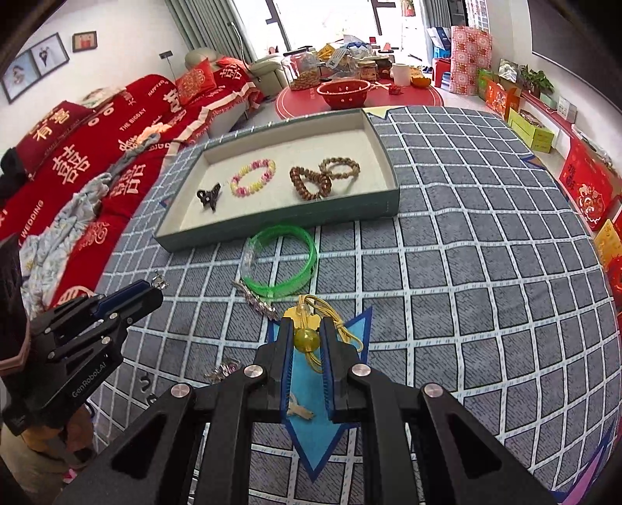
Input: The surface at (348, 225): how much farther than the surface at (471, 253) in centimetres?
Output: Along the optical axis, the surface at (348, 225) is offset behind the surface at (471, 253) by 5.4 cm.
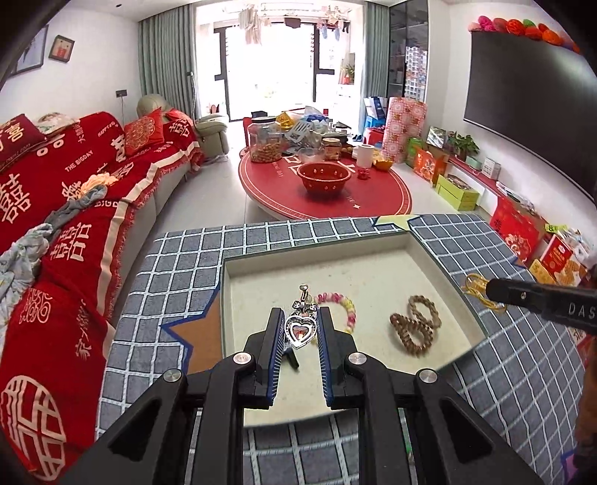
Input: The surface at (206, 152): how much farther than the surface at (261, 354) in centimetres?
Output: Along the optical axis, the surface at (206, 152) is offset behind the surface at (261, 354) by 197.1 cm.
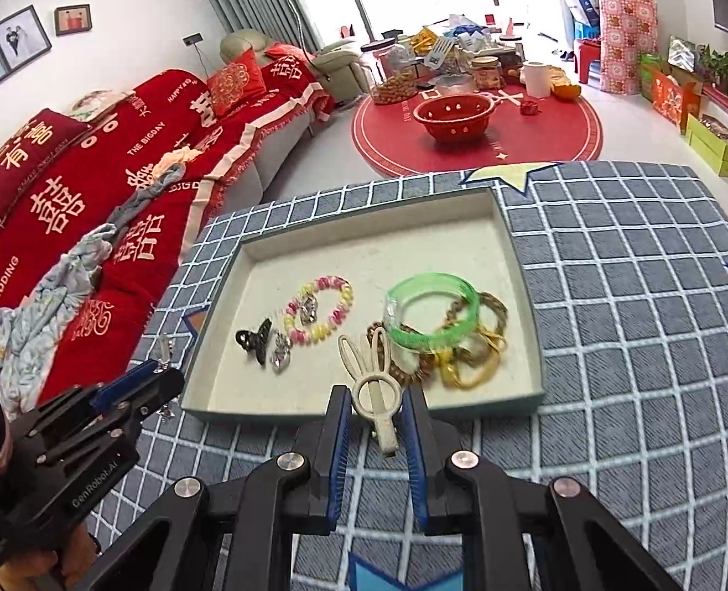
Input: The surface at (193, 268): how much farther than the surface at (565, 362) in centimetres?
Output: Along the optical axis, the surface at (193, 268) is offset behind the surface at (565, 362) by 25.7 cm.
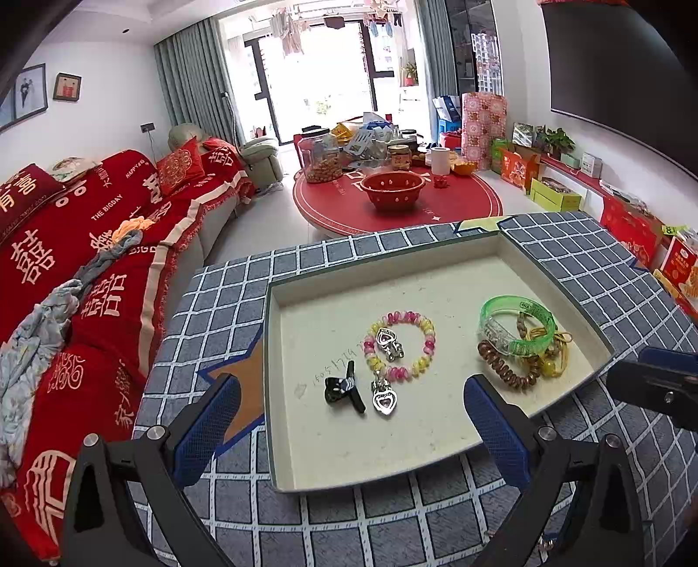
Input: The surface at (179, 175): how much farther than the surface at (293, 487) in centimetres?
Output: Along the optical axis, the surface at (179, 175) is offset behind the surface at (293, 487) by 98.4 cm.
